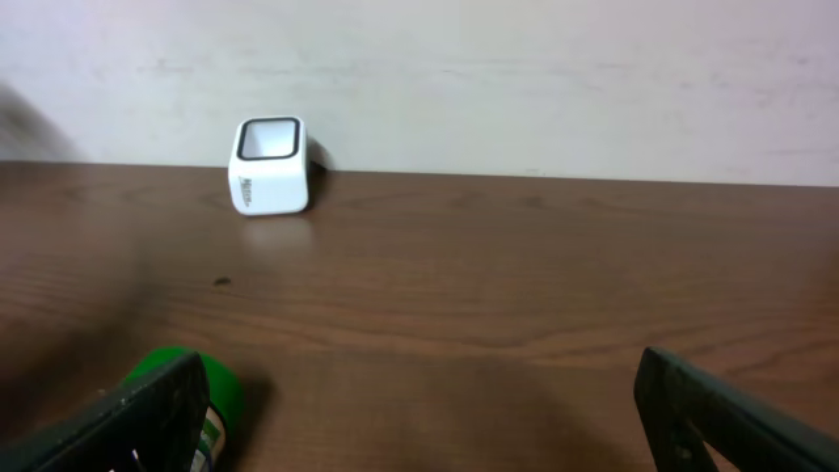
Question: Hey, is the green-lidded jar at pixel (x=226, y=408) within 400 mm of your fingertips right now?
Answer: yes

